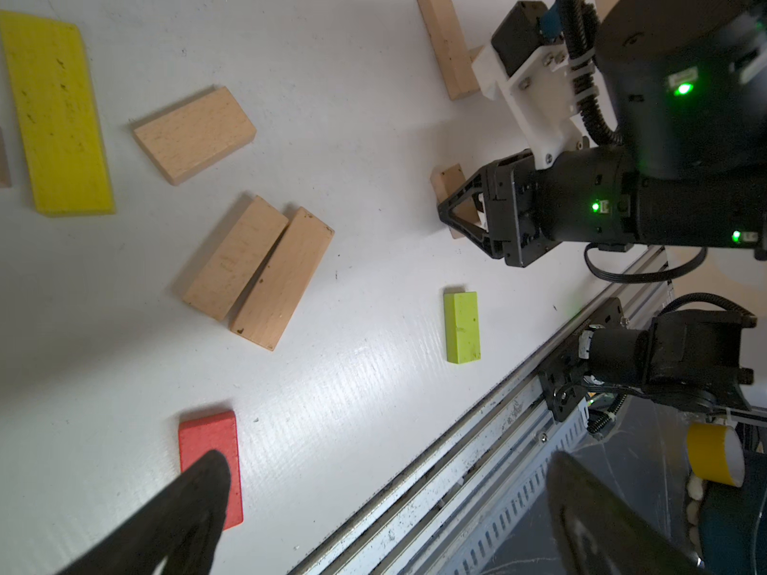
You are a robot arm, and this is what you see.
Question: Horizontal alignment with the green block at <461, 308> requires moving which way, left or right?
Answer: Pretty sure it's right.

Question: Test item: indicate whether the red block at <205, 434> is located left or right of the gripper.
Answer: Pretty sure it's left.

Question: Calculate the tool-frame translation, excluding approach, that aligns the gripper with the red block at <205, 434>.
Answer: In the gripper's own frame, pointing the fingers straight at the red block at <205, 434> calls for a shift of 10.3 cm to the left and 6.4 cm down.

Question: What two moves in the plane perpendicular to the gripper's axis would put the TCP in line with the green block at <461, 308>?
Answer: You'd move 6.7 cm to the right and 5.8 cm down.

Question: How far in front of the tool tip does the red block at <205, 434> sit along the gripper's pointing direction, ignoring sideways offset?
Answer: Still 6.4 cm.

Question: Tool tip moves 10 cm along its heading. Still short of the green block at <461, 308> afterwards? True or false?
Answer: True

